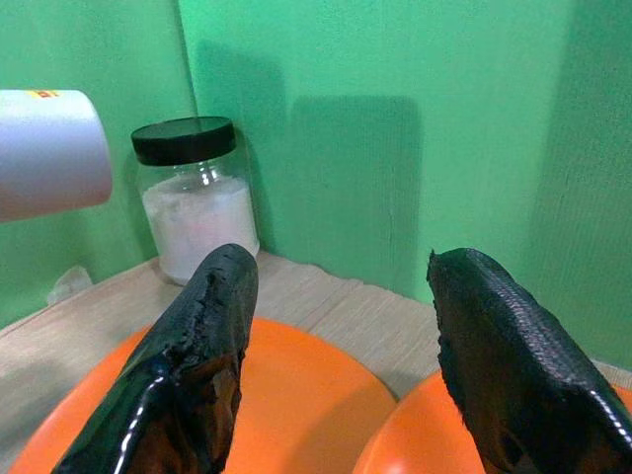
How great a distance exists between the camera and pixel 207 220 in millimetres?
393

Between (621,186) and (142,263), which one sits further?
(142,263)

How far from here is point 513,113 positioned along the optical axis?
10.23 inches

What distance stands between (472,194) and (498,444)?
25.3 centimetres

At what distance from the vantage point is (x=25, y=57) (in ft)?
1.168

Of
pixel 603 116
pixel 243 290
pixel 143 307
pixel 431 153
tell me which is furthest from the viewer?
pixel 143 307

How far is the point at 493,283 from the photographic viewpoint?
3.04 inches

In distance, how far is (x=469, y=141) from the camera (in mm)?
285

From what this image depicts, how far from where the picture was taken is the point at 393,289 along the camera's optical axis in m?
0.380

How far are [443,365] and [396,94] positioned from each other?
0.254 meters

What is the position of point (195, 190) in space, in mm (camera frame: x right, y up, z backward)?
(-114, 42, -382)

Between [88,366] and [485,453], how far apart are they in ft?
1.139

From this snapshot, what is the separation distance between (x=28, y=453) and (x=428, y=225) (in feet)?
1.037

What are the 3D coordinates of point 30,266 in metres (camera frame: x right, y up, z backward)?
(-0.276, -0.031, -0.390)

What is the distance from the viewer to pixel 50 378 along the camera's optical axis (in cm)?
32.6

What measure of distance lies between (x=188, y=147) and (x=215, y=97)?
0.108 meters

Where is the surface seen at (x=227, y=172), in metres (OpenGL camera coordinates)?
(-0.086, 0.061, -0.397)

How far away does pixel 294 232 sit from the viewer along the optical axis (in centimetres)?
43.6

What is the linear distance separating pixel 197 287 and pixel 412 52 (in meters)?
0.268

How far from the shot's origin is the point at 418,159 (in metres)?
0.315

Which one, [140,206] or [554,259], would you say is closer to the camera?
[554,259]

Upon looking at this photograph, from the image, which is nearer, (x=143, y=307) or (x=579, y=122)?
(x=579, y=122)

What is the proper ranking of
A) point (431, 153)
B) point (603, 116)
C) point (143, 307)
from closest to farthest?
1. point (603, 116)
2. point (431, 153)
3. point (143, 307)
